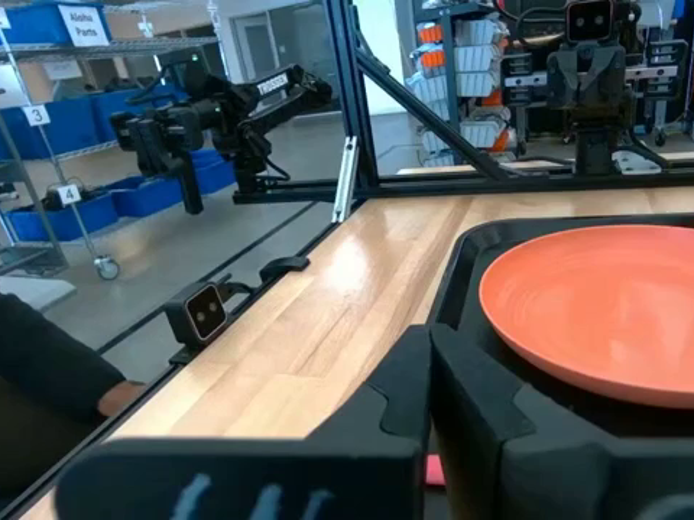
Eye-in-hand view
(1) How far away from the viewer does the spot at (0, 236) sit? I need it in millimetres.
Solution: It's 3171 mm away.
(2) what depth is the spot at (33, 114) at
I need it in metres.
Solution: It's 2.687 m away.
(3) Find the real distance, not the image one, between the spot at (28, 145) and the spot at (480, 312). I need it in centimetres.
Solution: Roughly 318.3 cm in a straight line.
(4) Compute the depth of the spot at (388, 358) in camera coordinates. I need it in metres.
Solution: Looks like 0.084 m.
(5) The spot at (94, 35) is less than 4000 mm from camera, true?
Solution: Yes
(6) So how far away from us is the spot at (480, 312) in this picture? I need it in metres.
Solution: About 0.405 m from the camera.
